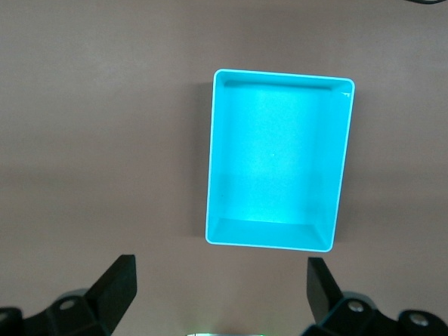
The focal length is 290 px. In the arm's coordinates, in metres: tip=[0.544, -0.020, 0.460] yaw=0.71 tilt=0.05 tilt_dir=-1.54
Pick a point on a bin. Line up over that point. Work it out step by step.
Bin: at (215, 151)
Where the gripper would land: (243, 150)
Gap right in the picture ≈ -0.052 m
Gap up in the picture ≈ 0.007 m
Picture right, in the arm's axes = (cos(yaw), sin(yaw)) = (cos(0.71), sin(0.71)) = (0.758, 0.652)
Picture up, in the arm's axes = (-sin(yaw), cos(yaw)) = (-0.652, 0.758)
Move = gap right * picture right + gap up * picture up = -0.052 * (0.758, 0.652) + 0.007 * (-0.652, 0.758) = (-0.044, -0.029) m
Goal = tip + move = (0.544, -0.020) + (-0.044, -0.029) = (0.500, -0.049) m
Length of the move = sqrt((-0.044)^2 + (-0.029)^2) = 0.053 m
Lined up before the move (within 0.02 m)? 0.053 >= 0.02, so no
